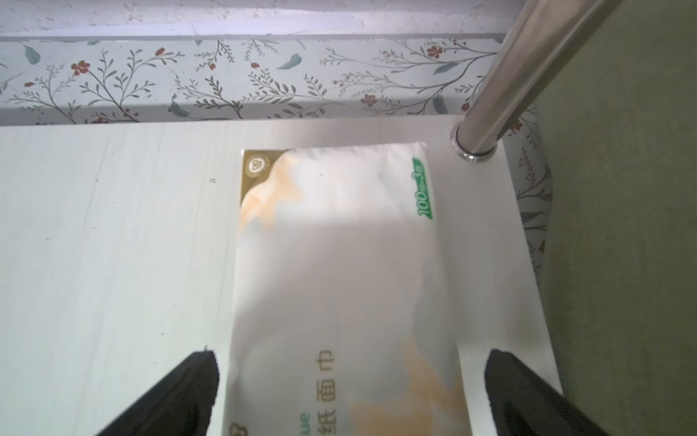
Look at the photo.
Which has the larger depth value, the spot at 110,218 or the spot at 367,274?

The spot at 110,218 is farther.

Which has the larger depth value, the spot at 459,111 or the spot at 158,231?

The spot at 459,111 is farther.

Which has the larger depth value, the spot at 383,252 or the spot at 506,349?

The spot at 506,349 is farther.

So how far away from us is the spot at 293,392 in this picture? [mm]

It's roughly 99 mm from the lens.

